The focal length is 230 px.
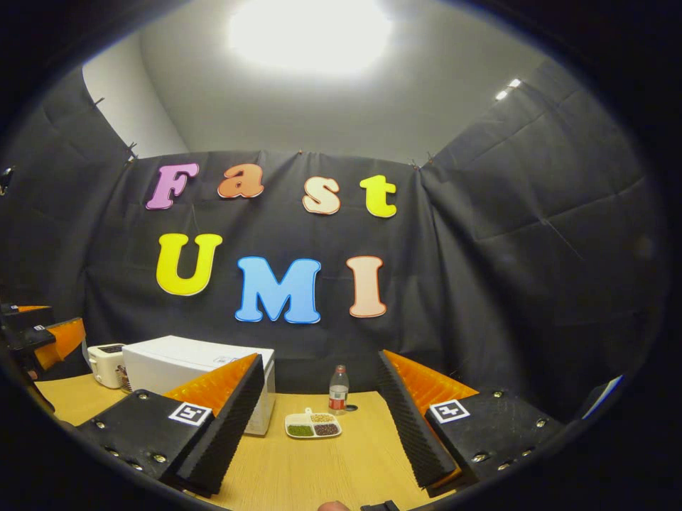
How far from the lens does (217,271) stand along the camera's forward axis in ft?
2.785

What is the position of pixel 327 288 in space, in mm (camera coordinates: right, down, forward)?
(-54, 157, 937)

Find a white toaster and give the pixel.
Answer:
(106, 364)

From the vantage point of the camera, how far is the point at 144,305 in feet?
2.332

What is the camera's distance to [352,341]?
882 mm

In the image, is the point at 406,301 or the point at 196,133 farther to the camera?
the point at 196,133

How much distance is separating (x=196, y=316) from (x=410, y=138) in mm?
2651

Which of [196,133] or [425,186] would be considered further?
[196,133]

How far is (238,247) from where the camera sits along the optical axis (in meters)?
0.903

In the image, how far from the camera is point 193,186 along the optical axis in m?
0.941

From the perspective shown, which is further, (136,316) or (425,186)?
(425,186)

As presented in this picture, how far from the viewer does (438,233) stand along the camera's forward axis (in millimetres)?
1039

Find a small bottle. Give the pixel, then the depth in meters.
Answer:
[338, 390], 0.600 meters

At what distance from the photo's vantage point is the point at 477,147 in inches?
30.22

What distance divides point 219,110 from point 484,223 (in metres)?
2.626

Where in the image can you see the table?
(315, 469)

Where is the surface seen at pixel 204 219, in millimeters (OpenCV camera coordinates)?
(-628, -194, 903)

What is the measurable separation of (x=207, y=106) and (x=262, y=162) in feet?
5.474

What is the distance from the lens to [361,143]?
2.334 metres

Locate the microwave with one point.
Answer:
(180, 366)

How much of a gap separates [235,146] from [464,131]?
2.555 metres
